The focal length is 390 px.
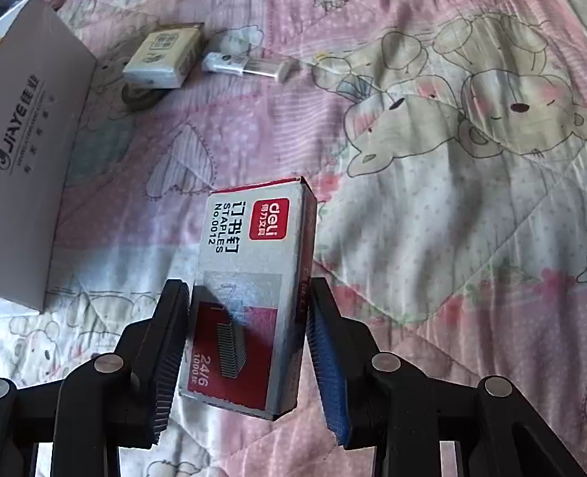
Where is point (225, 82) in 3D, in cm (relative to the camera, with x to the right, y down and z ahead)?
(-5.5, -12.8, 29.7)

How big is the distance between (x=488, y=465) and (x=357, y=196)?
0.580 feet

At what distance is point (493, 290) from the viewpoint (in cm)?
18.1

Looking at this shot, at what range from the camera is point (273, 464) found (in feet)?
0.585

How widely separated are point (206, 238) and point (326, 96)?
17.4cm

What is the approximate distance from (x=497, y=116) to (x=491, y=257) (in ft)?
0.304

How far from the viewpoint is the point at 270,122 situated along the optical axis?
263mm

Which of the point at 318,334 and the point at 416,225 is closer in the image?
the point at 318,334

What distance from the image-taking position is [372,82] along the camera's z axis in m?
0.249

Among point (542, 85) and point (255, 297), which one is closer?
point (255, 297)

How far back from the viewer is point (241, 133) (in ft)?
0.877

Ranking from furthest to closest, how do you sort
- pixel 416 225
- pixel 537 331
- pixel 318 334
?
pixel 416 225
pixel 537 331
pixel 318 334

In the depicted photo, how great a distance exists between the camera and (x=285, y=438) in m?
0.183

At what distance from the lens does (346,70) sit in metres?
0.262

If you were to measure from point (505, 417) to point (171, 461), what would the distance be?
0.193m

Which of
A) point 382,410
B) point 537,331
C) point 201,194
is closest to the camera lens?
point 382,410

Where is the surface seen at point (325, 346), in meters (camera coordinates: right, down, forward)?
(0.008, 0.028, 0.096)

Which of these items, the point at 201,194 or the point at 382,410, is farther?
the point at 201,194

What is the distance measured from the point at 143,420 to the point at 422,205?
0.182 m

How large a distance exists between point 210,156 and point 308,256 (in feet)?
0.582

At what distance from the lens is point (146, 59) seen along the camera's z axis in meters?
0.290

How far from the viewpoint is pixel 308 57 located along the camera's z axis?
0.279 metres

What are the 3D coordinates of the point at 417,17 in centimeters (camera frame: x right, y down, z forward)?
(10.5, -17.1, 26.1)
